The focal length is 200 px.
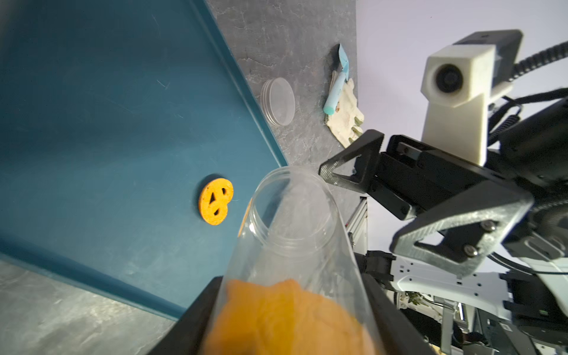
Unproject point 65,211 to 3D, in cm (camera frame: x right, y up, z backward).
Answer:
(-14.2, -2.2, -12.8)

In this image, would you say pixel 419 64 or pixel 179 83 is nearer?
pixel 179 83

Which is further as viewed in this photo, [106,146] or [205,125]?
[205,125]

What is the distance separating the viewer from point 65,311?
0.132 m

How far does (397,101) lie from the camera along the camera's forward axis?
0.637 m

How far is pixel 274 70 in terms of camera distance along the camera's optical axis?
29.3 centimetres

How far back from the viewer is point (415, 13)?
0.552m

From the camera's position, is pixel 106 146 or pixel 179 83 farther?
pixel 179 83

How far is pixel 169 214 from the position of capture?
180mm

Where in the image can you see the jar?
(295, 234)

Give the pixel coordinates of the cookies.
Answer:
[286,316]

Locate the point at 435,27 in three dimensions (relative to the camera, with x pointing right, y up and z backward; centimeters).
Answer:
(40.5, 37.7, -54.2)

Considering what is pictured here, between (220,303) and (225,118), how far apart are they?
0.189 meters

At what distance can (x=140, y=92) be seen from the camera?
157mm

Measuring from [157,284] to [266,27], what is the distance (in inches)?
12.21

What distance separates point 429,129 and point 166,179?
22.3cm

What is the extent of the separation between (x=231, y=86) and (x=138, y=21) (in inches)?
3.62

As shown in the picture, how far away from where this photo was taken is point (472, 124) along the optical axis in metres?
0.129

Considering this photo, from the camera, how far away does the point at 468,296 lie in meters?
0.363
